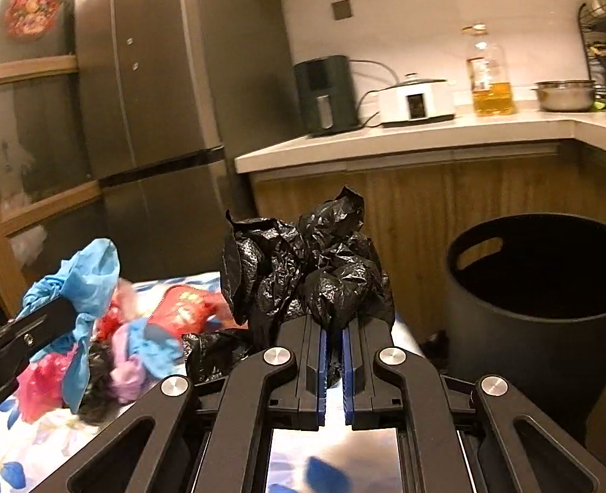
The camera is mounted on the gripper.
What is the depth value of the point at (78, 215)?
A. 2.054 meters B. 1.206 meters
B
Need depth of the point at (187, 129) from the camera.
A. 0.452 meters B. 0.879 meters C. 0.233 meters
B
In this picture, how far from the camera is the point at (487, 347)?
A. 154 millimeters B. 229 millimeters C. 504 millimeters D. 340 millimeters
B
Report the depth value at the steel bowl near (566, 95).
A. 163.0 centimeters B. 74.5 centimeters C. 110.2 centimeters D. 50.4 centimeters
B
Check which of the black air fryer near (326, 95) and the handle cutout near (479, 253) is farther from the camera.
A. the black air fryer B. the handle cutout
A
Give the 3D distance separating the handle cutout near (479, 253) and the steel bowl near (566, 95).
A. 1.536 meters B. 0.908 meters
B
